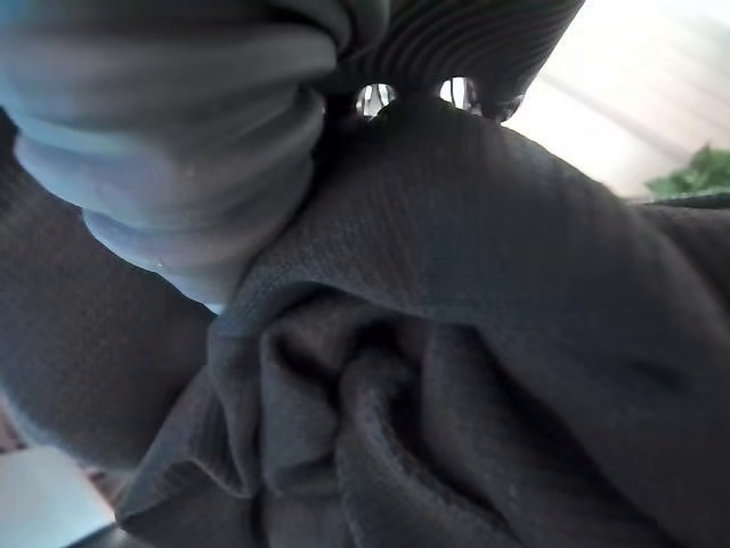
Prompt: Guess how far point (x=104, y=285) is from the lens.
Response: roughly 7.1 cm

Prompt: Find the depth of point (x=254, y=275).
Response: roughly 6.4 cm

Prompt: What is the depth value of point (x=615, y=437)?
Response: roughly 6.8 cm

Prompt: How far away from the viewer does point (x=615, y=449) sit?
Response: roughly 6.8 cm

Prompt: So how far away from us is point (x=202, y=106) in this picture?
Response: roughly 5.5 cm

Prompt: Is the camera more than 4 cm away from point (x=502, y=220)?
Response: yes

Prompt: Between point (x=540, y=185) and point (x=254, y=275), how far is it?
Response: roughly 5.5 cm

